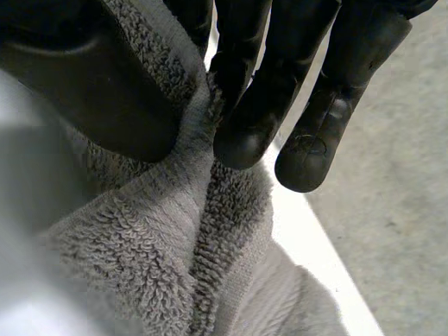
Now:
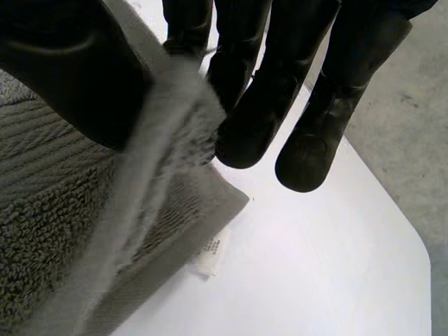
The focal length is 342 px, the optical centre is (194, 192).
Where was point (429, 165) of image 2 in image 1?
[405, 285]
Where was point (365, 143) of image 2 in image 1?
[351, 256]
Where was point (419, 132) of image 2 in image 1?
[398, 255]
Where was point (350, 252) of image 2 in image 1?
out of view
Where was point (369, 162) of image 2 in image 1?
[353, 274]
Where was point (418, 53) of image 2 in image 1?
[404, 190]
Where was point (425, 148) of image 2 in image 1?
[402, 269]
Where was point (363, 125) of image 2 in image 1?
[352, 240]
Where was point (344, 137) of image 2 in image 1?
[334, 248]
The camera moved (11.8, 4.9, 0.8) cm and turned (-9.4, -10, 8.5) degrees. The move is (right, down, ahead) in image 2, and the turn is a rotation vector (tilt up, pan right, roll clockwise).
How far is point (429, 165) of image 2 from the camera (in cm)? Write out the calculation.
Match in image 1: (405, 285)
Lens distortion: small
Without the rotation = (405, 285) rotated by (9.4, 10, -8.5) degrees = (500, 195)
Parallax in x = 500 - 429 = 71 px
Pixels from centre = 500 - 194 = 306 px
Depth = (focal length · move right - pixels from centre · move ahead) / parallax = (342 · 11.8 - 306 · 0.8) / 71 = (4035.6 - 244.8) / 71 = 3790.8 / 71 = 53.4 cm
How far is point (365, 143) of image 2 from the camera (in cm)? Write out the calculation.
Match in image 1: (351, 256)
Lens distortion: small
Without the rotation = (351, 256) rotated by (9.4, 10, -8.5) degrees = (432, 172)
Parallax in x = 432 - 365 = 67 px
Pixels from centre = 432 - 194 = 238 px
Depth = (focal length · move right - pixels from centre · move ahead) / parallax = (342 · 11.8 - 238 · 0.8) / 67 = (4035.6 - 190.4) / 67 = 3845.2 / 67 = 57.4 cm
